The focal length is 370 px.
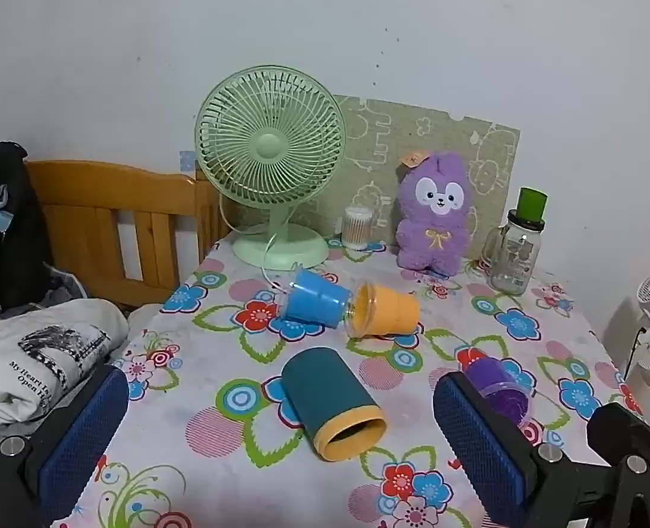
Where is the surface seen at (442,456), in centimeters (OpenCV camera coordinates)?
(12.0, 18.5, 31.1)

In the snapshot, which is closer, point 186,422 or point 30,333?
point 186,422

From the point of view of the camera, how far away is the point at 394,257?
707 millimetres

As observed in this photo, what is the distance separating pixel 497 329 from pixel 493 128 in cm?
38.4

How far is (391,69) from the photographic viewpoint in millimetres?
607

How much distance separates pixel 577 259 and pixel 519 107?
0.374 m

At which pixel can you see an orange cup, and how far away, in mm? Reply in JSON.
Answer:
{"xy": [383, 311], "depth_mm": 441}

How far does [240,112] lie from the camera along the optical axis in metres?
0.466

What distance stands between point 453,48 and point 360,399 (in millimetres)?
620

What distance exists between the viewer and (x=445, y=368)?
42.9 cm

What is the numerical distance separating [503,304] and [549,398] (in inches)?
8.85

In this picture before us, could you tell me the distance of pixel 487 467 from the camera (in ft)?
0.254

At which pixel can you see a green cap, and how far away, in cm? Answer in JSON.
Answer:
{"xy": [531, 204], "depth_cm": 55.3}

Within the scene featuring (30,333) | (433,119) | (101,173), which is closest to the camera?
(30,333)

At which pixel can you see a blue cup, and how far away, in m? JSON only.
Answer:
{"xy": [314, 304], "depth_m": 0.460}

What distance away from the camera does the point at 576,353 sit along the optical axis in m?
0.470

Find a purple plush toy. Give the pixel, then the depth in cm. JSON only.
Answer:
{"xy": [437, 214], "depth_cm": 62.0}

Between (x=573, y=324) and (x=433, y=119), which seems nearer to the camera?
(x=573, y=324)

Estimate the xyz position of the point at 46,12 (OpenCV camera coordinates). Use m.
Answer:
(-0.656, -0.630, 0.543)

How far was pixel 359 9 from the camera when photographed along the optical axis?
558mm

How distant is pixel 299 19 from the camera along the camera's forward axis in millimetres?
574

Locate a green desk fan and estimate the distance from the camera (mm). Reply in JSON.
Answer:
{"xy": [272, 163], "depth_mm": 491}

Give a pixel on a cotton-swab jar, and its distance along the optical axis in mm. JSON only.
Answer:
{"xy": [357, 229], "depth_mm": 700}
